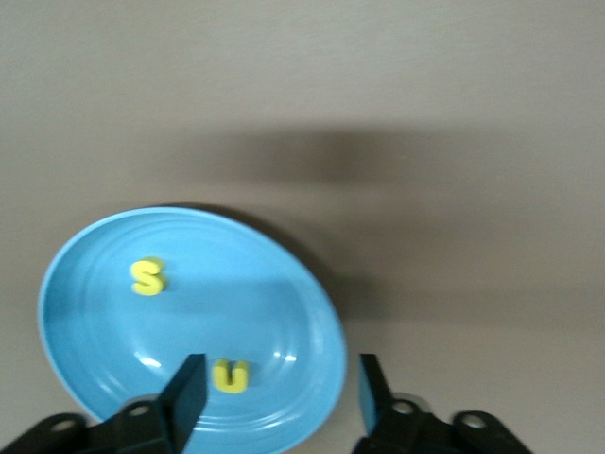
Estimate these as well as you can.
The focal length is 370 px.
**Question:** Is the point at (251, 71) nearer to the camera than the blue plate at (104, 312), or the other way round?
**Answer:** point at (251, 71)

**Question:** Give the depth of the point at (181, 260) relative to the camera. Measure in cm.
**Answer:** 22.9

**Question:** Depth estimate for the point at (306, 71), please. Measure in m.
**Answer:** 0.188

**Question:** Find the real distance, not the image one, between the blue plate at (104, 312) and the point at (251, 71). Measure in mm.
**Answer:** 184

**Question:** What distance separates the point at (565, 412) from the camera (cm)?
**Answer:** 25.3

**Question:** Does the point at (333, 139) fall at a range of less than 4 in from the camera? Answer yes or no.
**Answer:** no

